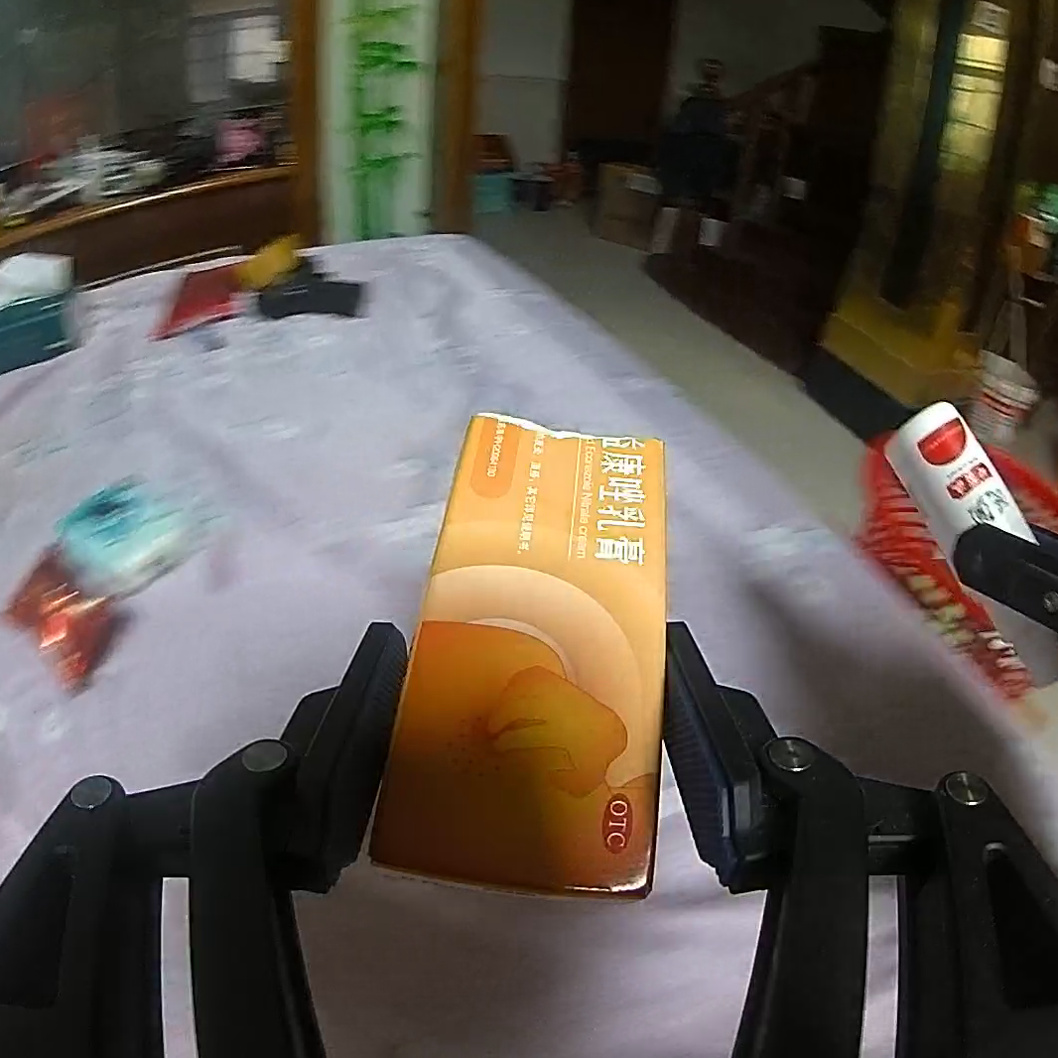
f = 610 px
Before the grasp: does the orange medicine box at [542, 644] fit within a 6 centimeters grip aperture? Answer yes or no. yes
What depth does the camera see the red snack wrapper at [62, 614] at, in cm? It's 20.8 centimeters away.
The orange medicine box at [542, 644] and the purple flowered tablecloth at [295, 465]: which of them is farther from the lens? The more distant is the purple flowered tablecloth.
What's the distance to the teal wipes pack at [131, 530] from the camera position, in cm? 26.3 centimeters.
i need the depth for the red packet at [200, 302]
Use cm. That's 52.5 centimeters.
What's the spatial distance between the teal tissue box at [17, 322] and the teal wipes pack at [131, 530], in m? About 0.375 meters apart.
